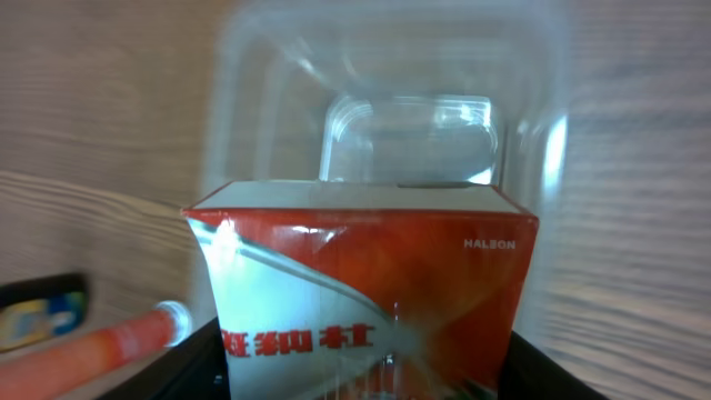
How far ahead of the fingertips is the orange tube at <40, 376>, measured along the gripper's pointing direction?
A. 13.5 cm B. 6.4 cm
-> B
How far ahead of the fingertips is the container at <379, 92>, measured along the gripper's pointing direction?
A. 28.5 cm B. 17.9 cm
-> B
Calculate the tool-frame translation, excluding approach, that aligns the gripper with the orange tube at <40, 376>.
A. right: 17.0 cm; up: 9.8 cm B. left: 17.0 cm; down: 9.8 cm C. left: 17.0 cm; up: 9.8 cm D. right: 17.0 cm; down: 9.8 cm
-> B
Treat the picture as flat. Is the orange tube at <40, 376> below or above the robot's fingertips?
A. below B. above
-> A
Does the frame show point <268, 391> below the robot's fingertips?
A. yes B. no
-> A
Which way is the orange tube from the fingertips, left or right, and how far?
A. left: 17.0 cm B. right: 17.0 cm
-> A
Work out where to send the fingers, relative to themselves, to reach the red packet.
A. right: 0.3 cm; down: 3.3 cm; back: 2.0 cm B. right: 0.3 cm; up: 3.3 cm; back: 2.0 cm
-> B
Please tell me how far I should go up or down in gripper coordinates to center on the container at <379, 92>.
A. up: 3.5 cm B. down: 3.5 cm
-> A
